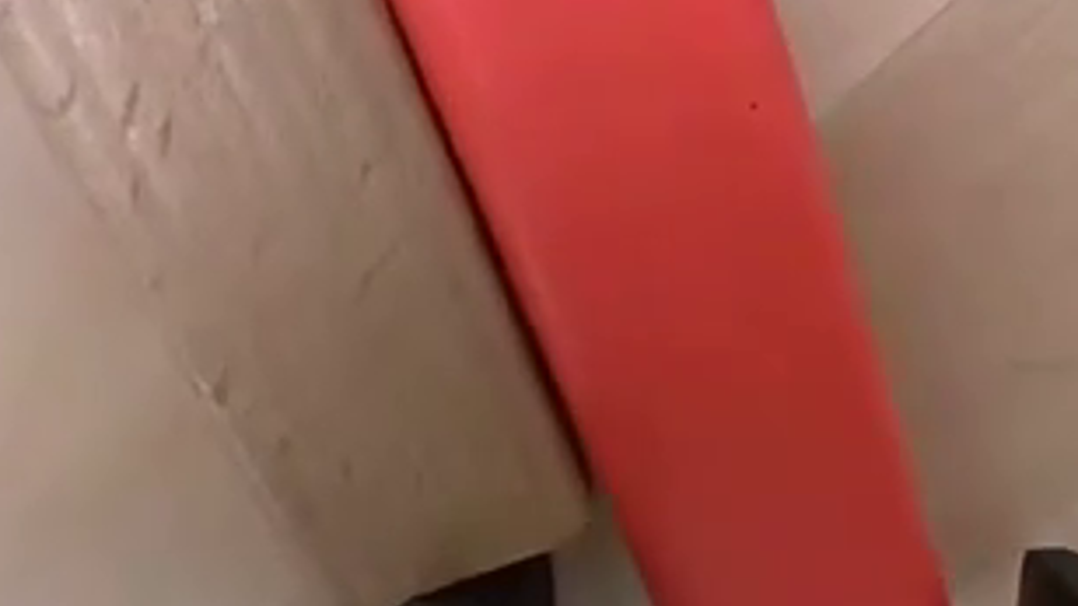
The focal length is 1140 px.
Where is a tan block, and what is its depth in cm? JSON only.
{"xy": [120, 85], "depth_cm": 7.5}
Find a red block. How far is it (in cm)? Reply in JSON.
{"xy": [677, 292], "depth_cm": 7.8}
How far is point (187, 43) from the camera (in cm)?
7.4
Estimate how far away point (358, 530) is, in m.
0.090
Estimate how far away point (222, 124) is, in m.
0.076
